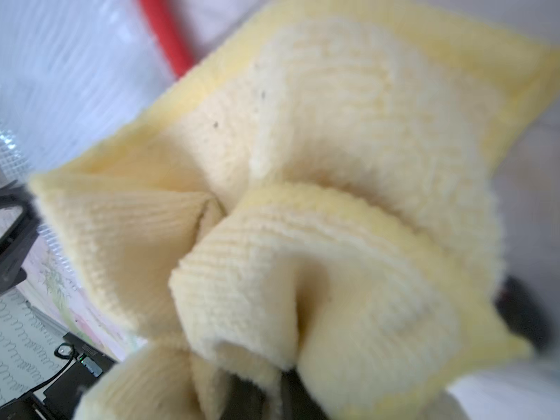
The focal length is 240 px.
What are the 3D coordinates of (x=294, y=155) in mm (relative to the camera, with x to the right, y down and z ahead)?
(3, -12, 55)

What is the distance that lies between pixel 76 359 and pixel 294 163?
1.722 feet

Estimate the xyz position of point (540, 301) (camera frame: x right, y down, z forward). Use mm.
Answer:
(63, 21, 60)

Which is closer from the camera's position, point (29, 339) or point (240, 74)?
point (240, 74)

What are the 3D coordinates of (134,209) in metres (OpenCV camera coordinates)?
(-0.036, 0.000, 0.056)

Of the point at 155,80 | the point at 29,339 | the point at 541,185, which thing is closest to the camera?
the point at 541,185

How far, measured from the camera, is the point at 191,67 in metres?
0.062

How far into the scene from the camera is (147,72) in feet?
0.231

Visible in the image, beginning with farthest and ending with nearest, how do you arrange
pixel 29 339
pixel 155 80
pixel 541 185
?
pixel 29 339 > pixel 155 80 > pixel 541 185

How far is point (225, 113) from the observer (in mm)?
59

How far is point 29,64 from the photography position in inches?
3.77

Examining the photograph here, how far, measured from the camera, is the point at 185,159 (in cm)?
6.4

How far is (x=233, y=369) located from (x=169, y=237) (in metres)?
0.041

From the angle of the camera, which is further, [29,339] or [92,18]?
[29,339]

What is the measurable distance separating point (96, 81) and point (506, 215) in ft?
0.421

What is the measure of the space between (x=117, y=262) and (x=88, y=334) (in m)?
0.397

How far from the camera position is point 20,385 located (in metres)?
0.515

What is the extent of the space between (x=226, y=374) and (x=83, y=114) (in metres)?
0.110

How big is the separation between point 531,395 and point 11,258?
244 mm

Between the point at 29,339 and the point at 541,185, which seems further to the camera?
the point at 29,339

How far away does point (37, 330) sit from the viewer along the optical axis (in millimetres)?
528

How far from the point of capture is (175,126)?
62mm

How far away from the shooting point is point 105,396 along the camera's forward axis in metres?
0.060
